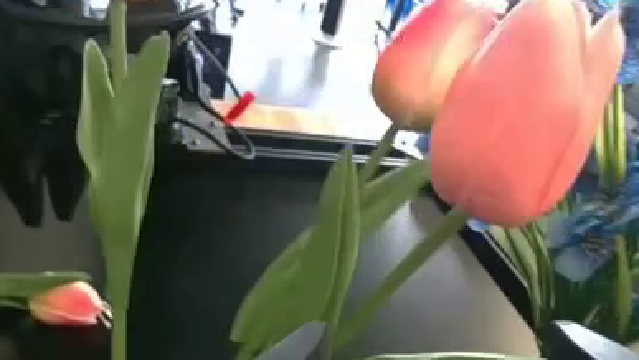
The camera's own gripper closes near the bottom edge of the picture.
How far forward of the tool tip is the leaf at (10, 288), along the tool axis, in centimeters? Roughly 24.9 centimeters.
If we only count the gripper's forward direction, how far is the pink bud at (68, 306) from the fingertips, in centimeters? 25.2 centimeters along the approach axis.
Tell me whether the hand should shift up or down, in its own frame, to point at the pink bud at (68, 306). Move the gripper down.
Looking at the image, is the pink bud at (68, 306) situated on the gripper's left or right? Going by the photo, left.
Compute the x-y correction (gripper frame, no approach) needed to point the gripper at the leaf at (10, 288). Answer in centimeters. Move 28.8 centimeters to the left and 9.6 centimeters down.
